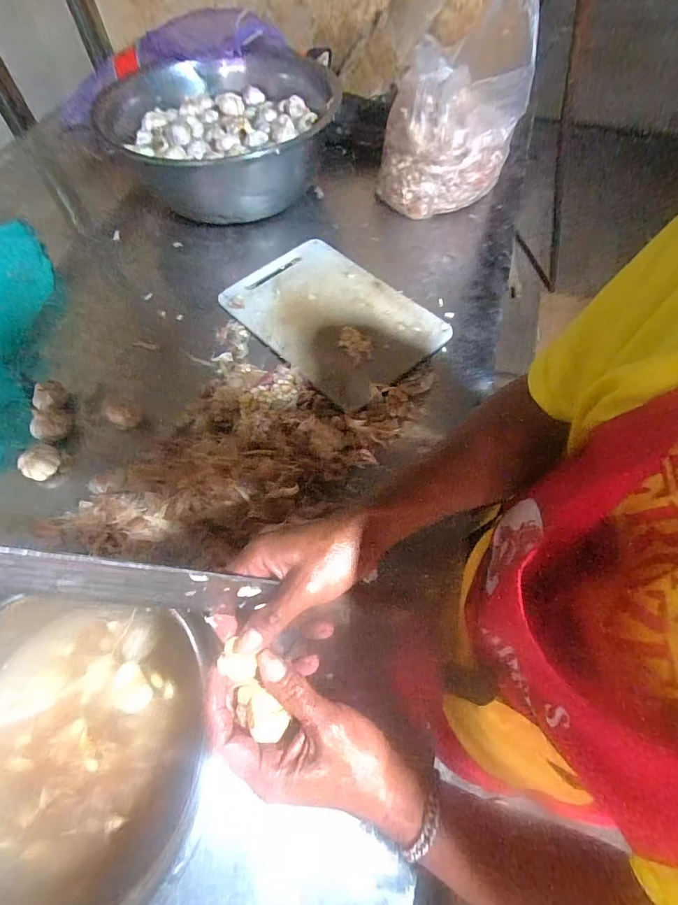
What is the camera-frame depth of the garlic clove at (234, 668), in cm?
28.6
